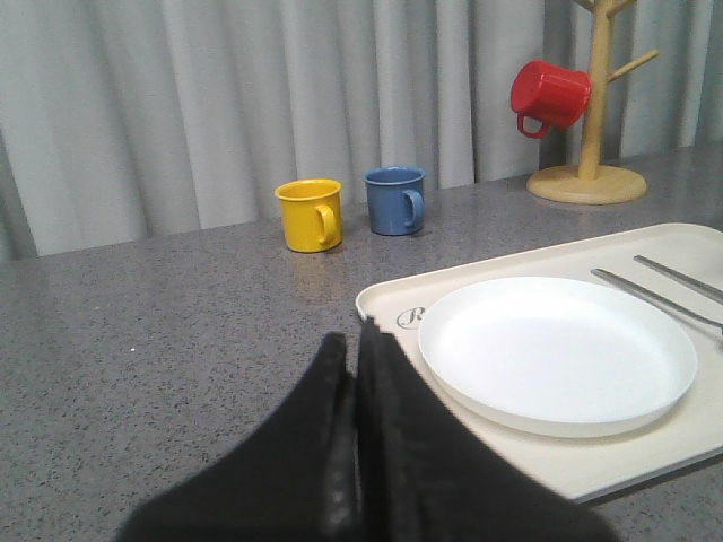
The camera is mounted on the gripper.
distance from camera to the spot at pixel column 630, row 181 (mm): 748
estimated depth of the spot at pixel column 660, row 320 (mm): 405
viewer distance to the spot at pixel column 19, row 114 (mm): 638
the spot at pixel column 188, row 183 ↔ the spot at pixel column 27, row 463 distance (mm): 439
